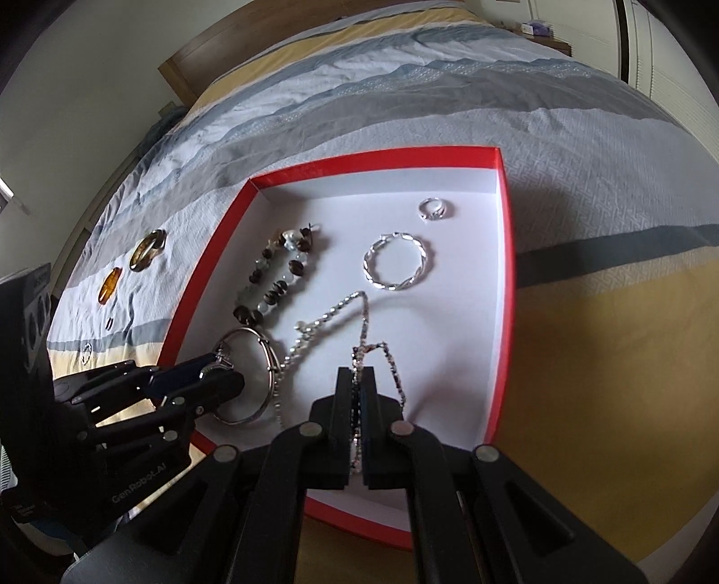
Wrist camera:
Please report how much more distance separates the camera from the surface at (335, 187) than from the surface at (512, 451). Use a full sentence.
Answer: Compared with the surface at (512, 451), the surface at (335, 187) is farther from the lens by 10.7 cm.
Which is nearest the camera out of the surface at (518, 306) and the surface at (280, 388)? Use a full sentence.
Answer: Between the surface at (518, 306) and the surface at (280, 388), the one that comes first in depth is the surface at (518, 306).
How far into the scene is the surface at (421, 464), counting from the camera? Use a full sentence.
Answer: The surface at (421, 464) has a depth from the camera of 6.2 cm.
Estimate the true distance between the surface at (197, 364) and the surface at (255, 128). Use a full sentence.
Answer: distance from the surface at (197, 364) to the surface at (255, 128) is roughly 43.1 cm
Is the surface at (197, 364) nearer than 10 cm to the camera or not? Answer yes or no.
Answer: No.
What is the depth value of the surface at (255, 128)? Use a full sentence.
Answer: The distance between the lens and the surface at (255, 128) is 39.6 cm.
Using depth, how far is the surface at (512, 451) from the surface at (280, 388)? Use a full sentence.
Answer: The direct distance between the surface at (512, 451) and the surface at (280, 388) works out to 13.2 cm.
